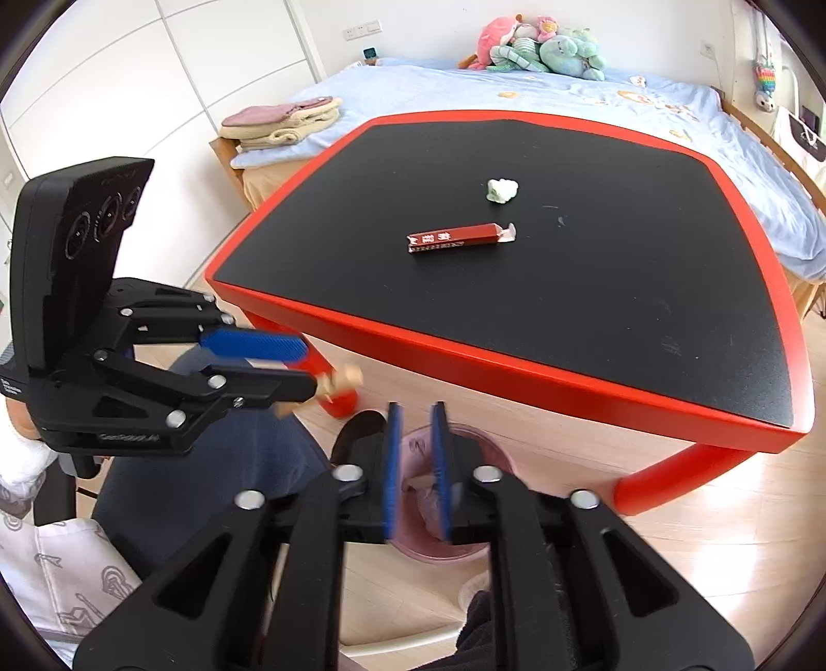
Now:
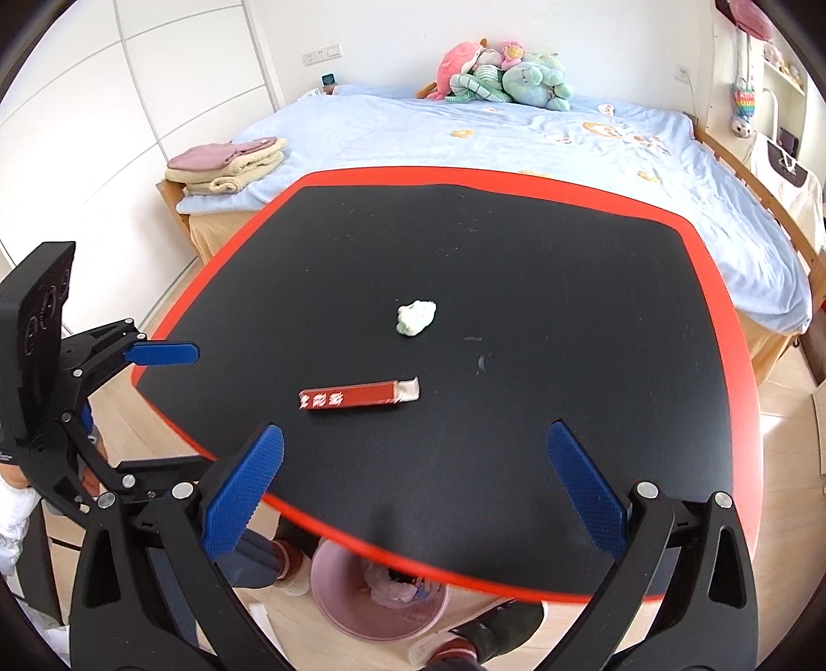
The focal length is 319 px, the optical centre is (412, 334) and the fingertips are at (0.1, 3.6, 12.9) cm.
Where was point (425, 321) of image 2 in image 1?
[510, 193]
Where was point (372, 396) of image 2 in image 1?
[477, 233]
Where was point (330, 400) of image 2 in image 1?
[438, 238]
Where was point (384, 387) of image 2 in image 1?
[487, 227]
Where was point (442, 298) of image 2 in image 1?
[520, 182]
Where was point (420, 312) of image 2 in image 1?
[506, 186]
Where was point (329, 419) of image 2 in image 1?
[435, 257]
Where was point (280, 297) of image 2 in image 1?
[370, 190]
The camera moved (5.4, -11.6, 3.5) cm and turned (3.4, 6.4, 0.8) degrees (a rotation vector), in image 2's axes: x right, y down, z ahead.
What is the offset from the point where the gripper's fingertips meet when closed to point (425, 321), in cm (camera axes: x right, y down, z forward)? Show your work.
Match in image 1: (510, 193)
Lens distortion: too large to triangulate
Depth by eye ≈ 27.4 cm
Right of the camera = (x - centre x) · depth / focal length = (425 - 412) · 27.4 / 319 = 1.1 cm
Down from the camera = (y - centre y) · depth / focal length = (321 - 334) · 27.4 / 319 = -1.1 cm
From the fingertips = (right, down, depth) - fingertips = (1.1, -1.1, 27.4) - (0.1, 3.6, 12.9) = (1.0, -4.7, 14.5) cm
Is that point where the fingertips would close? no
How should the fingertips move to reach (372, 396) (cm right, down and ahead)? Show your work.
Match in image 1: (477, 233)
Lens distortion: small
Corrected for the turn = (477, 233) rotated by (-3.4, -6.4, -0.8) degrees = (439, 254)
Disparity in y = 254 - 396 = -142 px
Pixels from centre = 254 - 334 = -80 px
Depth = (focal length · move down - pixels from centre · move ahead) / disparity = (319 · (-11.6) - (-80) · 3.5) / (-142) = (-3700.4 - (-280)) / (-142) = -3420.4 / (-142) = 24.1 cm
Right of the camera = (x - centre x) · depth / focal length = (372 - 412) · 24.1 / 319 = -3.0 cm
Down from the camera = (y - centre y) · depth / focal length = (396 - 334) · 24.1 / 319 = 4.7 cm
From the fingertips = (right, down, depth) - fingertips = (-3.0, 4.7, 24.1) - (0.1, 3.6, 12.9) = (-3.1, 1.1, 11.2) cm
Is that point where the fingertips would close? no
